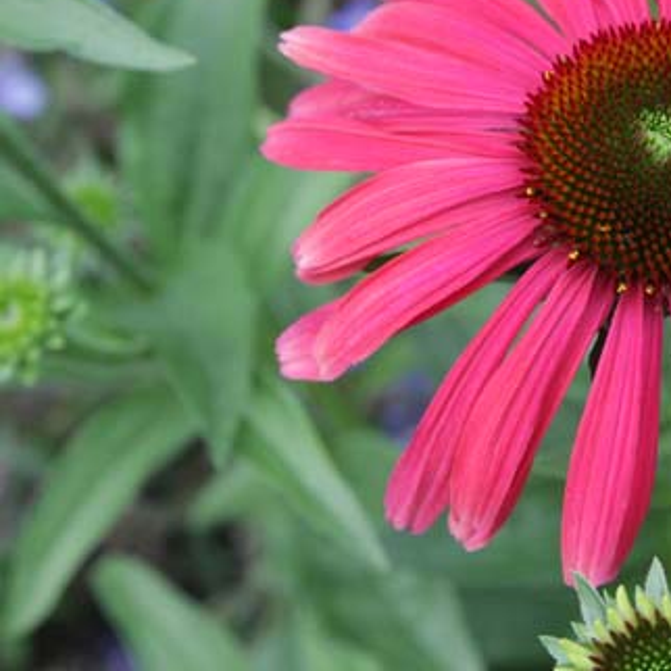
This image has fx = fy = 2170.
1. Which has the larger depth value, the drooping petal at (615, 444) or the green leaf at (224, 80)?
The green leaf
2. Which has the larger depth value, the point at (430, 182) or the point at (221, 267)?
The point at (221, 267)
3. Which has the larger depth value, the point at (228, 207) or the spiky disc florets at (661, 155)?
The point at (228, 207)
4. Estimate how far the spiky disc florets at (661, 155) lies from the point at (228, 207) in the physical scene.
Approximately 88 mm
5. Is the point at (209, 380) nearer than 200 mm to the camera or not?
No
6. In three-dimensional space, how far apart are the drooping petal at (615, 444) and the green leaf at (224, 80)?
Approximately 103 mm
